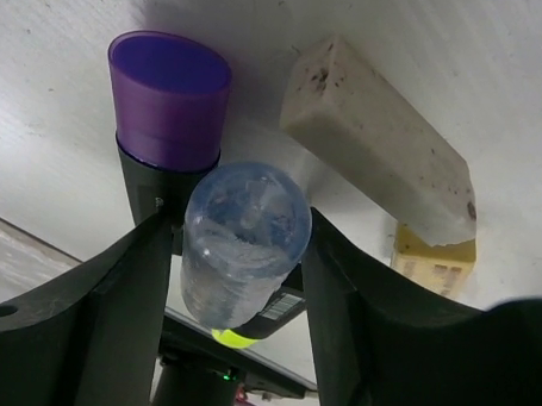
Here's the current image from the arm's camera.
Q1. Between the claim that the yellow eraser at (438, 269) is further left than the white eraser at (343, 112) and the claim that the white eraser at (343, 112) is further left than the yellow eraser at (438, 269), which is mistaken, the first claim or the second claim? Answer in JSON.
A1. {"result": "the first claim"}

Q2. Using column numbers that increase to the right, is the column of the white eraser at (343, 112) the bigger number compared with the yellow eraser at (438, 269)? Answer in JSON.
A2. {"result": "no"}

Q3. If someone wrongly assumed the white eraser at (343, 112) and the yellow eraser at (438, 269) were equally far from the camera, would they underestimate or overestimate how big the white eraser at (343, 112) is compared with the yellow eraser at (438, 269)? Answer in JSON.
A3. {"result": "overestimate"}

Q4. If a depth map placed the yellow eraser at (438, 269) at the distance where the white eraser at (343, 112) really is, would the mapped distance for the yellow eraser at (438, 269) be too low or too high? Answer in JSON.
A4. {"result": "too low"}

